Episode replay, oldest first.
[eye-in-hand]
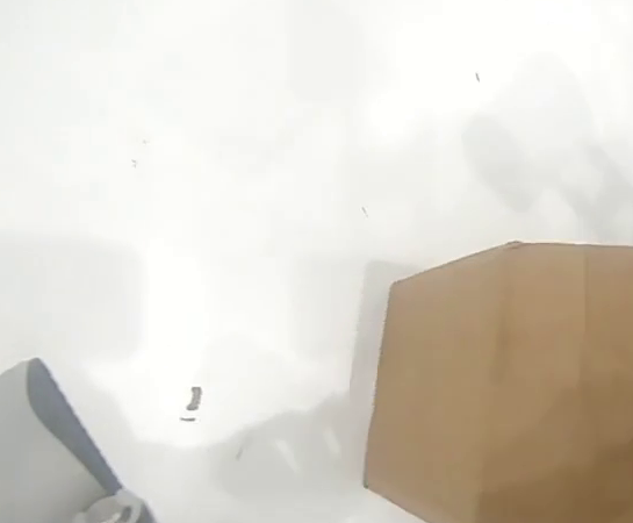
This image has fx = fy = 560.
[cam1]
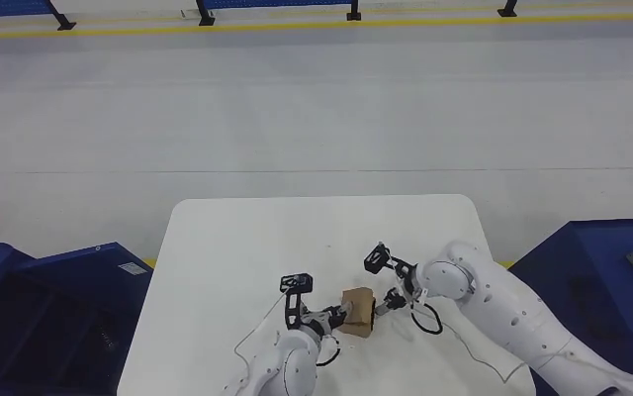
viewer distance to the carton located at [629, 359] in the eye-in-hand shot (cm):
11.9
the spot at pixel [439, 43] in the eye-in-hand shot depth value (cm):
23.1
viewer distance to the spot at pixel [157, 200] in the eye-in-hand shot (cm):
19.4
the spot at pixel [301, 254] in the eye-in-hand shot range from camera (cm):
20.4
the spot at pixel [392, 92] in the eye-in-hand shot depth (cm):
22.3
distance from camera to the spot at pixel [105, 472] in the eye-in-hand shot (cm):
8.8
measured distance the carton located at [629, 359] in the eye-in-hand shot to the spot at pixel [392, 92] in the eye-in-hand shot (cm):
14.1
